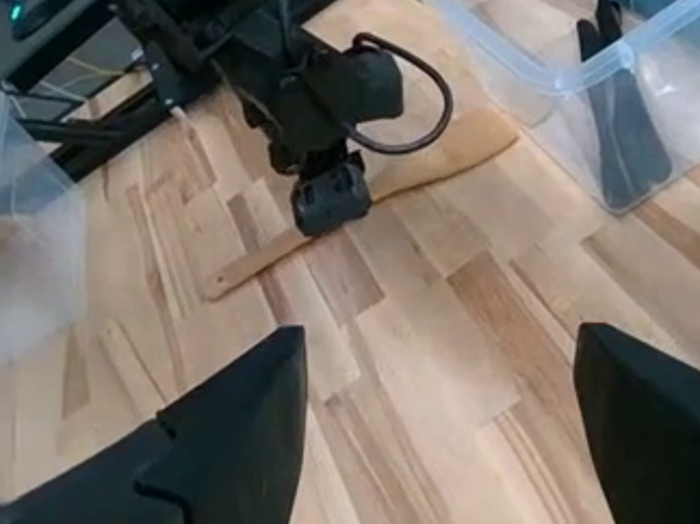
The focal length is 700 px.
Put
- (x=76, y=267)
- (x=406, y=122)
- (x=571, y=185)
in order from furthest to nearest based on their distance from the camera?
(x=76, y=267) > (x=406, y=122) > (x=571, y=185)

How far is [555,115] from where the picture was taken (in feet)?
1.464

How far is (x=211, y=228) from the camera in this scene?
0.704m

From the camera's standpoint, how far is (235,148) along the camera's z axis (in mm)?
768

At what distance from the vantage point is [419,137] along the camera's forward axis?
0.631 meters

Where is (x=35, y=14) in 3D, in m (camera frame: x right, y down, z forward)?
(-0.500, -0.396, 1.118)

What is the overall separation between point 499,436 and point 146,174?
21.54 inches

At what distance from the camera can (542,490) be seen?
40.7 centimetres

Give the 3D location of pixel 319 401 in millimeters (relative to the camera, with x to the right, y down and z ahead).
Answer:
(-21, 101, 517)

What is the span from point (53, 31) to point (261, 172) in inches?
23.32

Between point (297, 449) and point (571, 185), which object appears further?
point (571, 185)

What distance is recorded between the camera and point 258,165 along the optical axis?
2.393 feet

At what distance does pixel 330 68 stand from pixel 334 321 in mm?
210

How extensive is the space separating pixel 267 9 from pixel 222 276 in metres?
0.276

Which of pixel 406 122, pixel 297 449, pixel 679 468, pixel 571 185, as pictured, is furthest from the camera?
pixel 406 122

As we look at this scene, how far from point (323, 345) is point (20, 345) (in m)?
0.355

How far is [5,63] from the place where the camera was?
109.5 cm

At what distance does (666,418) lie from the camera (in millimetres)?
78

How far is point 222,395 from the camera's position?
0.265 feet

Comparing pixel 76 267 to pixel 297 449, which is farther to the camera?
pixel 76 267

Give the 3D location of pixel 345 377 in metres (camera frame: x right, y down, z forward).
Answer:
(-0.002, 0.084, 0.520)

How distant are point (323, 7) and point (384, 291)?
46.8cm
